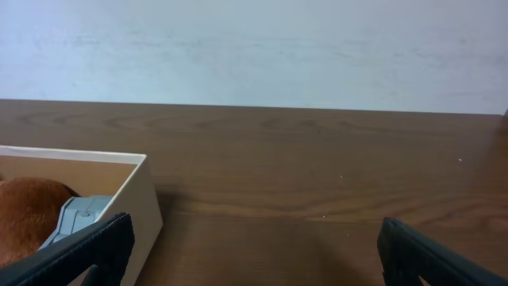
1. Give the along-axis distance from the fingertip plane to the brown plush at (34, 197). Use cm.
12.0cm along the approach axis.
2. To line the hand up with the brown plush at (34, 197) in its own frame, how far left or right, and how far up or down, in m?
Move the gripper 0.201m left and 0.073m down.
